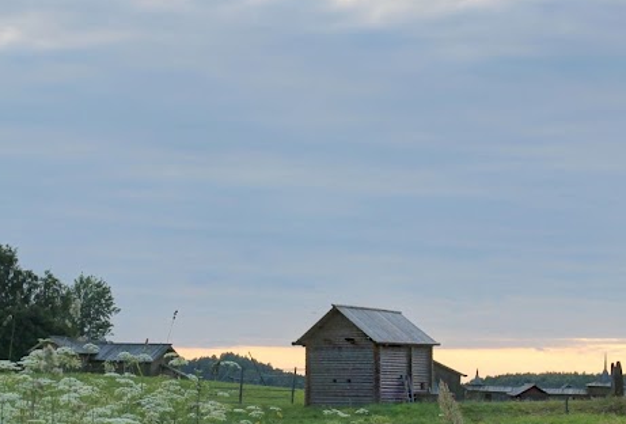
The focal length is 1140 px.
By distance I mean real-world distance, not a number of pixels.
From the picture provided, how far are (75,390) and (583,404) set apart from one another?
1627 inches

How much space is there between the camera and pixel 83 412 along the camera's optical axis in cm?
1048

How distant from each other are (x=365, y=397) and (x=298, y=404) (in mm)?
5040

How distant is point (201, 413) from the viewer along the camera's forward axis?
36.3ft

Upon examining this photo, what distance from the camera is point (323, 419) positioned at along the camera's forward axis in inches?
1523

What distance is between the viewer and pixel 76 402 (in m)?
9.98

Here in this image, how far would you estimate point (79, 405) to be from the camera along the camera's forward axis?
1043 cm

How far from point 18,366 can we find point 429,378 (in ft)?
156

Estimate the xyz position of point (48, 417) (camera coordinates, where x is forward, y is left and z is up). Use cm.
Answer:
(996, 233, -181)

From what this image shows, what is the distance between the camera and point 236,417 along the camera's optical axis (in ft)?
107

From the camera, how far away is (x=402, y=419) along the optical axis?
129ft

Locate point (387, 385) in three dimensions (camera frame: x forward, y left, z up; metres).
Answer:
(52.87, -3.37, -7.92)

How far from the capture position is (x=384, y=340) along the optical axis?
172ft

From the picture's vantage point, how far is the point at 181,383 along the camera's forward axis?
11.7m

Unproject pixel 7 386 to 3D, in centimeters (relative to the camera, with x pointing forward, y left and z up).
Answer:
(1048, 284, -162)

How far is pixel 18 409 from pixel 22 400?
87 millimetres
